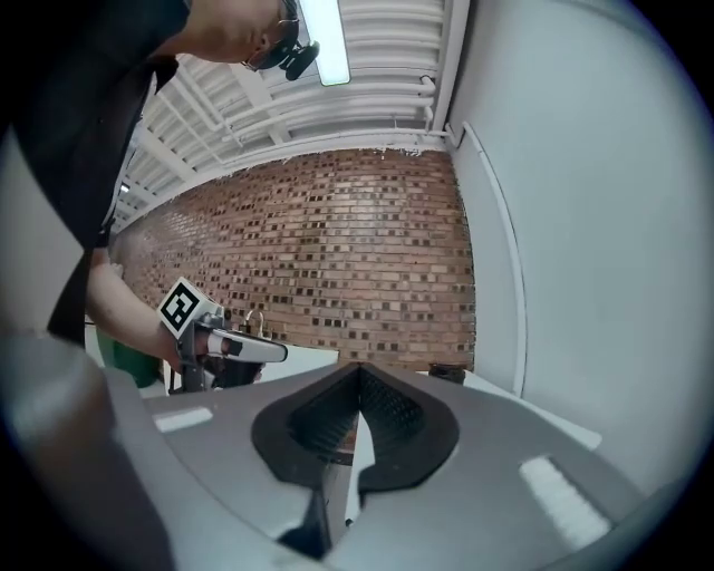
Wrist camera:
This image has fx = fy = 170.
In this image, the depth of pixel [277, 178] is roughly 1276 millimetres.
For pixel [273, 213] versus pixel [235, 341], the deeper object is pixel [273, 213].
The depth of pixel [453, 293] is 962 millimetres.
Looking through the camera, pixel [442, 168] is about 1142 millimetres away.
